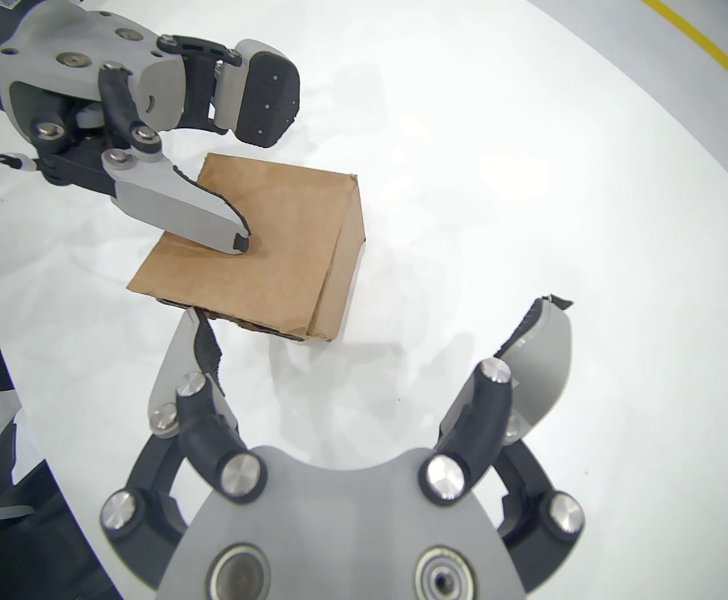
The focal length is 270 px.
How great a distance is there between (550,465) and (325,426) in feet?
0.51

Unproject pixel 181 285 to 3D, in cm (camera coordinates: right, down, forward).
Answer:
(-7.9, -0.1, 11.9)

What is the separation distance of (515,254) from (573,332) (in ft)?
0.22

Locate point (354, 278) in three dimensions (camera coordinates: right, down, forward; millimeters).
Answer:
(-3, -7, 208)

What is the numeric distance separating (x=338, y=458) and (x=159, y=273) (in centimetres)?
16.3

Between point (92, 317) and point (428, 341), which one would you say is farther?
point (92, 317)

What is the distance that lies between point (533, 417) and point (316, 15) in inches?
14.31

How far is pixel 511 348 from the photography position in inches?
3.15

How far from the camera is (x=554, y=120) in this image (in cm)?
21.1

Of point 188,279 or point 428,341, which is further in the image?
point 428,341

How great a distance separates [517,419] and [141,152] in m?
0.16

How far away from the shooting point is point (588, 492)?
0.17 metres

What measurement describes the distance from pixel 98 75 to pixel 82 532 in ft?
1.10

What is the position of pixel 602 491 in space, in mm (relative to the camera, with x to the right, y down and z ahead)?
(165, 139, 166)

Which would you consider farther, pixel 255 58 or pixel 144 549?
pixel 255 58

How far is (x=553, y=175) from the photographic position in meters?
0.20

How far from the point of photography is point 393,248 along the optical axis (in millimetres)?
208

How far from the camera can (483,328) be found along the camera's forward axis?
0.631 ft

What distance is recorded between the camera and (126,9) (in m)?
0.28

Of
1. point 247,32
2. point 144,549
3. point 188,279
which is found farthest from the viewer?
point 247,32

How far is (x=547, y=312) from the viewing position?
3.35 inches

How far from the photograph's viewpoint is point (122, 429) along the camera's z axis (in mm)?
208

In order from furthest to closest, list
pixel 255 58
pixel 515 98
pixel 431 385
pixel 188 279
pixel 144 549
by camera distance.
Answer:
pixel 515 98 → pixel 431 385 → pixel 255 58 → pixel 188 279 → pixel 144 549
